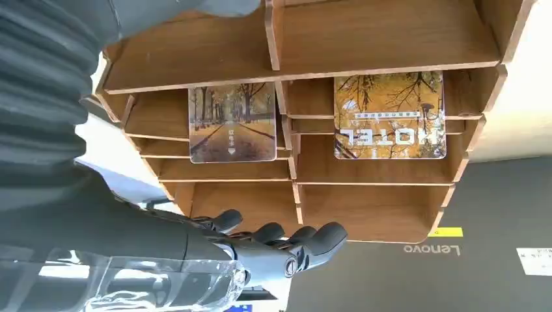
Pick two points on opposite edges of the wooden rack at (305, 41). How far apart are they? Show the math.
Physical span ≈ 21.5 cm
Opposite edges: (115, 121), (485, 121)
Apparent span = 485 - 115 = 370 px
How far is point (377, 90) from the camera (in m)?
0.151
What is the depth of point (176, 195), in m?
0.237
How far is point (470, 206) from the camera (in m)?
0.367
